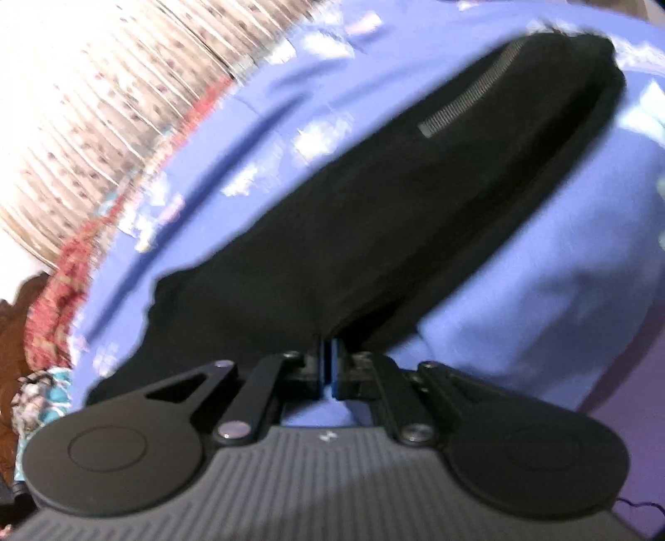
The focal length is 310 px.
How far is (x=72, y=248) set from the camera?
103.1 cm

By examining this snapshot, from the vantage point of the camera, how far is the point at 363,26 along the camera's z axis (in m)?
0.496

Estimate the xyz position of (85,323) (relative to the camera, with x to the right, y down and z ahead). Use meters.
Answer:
(-0.742, 0.174, 0.738)

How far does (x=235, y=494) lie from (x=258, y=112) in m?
0.635

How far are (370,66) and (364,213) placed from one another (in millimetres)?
367

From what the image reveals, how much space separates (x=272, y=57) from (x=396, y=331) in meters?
0.713

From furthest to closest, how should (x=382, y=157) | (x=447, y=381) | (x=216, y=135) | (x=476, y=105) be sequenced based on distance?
(x=216, y=135) → (x=382, y=157) → (x=476, y=105) → (x=447, y=381)

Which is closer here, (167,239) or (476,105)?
(476,105)

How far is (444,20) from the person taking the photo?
0.358 m

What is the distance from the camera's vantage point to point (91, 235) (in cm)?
104.3

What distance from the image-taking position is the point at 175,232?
0.614m

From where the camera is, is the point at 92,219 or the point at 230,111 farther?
the point at 92,219

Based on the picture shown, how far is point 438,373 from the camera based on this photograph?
0.082 meters

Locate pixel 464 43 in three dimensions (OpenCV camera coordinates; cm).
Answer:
(16.0, -25.9, 26.5)

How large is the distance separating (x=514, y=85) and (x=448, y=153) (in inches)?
2.66

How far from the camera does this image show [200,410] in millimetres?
63

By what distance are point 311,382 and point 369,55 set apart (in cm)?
56.6

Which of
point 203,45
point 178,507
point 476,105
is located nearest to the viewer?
point 178,507

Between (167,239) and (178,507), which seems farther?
(167,239)

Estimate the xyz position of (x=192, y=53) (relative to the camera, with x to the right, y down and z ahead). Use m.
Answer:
(-0.581, -0.921, 1.021)

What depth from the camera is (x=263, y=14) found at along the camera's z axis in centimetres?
101.6

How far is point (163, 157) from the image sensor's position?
0.749 m

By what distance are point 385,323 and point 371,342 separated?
1.1cm
